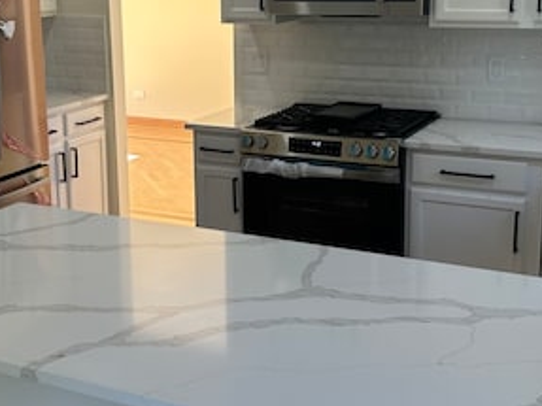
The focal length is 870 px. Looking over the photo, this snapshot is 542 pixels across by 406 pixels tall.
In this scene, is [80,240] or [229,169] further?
[229,169]

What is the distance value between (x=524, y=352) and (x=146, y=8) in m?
6.85

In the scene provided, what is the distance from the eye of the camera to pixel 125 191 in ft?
17.2

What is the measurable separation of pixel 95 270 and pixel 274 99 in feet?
8.33

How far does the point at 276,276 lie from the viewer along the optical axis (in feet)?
6.89

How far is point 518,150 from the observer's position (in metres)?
3.52

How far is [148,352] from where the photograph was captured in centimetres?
170

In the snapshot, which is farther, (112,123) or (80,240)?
(112,123)

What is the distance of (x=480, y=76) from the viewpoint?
4103mm

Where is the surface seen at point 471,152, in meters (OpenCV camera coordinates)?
(0.81, -0.21, 3.58)

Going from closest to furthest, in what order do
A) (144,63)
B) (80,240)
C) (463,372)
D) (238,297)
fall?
(463,372) < (238,297) < (80,240) < (144,63)

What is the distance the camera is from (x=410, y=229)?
3.74m

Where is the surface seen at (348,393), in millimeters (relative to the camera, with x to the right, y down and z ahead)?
(132, 328, 1540)

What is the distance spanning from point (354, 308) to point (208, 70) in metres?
6.21

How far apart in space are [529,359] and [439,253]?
6.71 ft

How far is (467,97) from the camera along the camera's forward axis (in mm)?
4146

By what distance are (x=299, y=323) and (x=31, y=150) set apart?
2.63 m

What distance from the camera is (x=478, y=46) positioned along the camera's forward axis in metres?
4.07

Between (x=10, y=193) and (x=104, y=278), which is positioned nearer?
(x=104, y=278)

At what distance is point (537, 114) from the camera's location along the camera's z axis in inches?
159

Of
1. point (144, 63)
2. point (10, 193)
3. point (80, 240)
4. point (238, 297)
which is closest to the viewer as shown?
point (238, 297)

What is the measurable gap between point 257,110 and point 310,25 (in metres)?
0.51

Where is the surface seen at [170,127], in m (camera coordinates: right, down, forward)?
(-0.94, -0.71, 8.07)
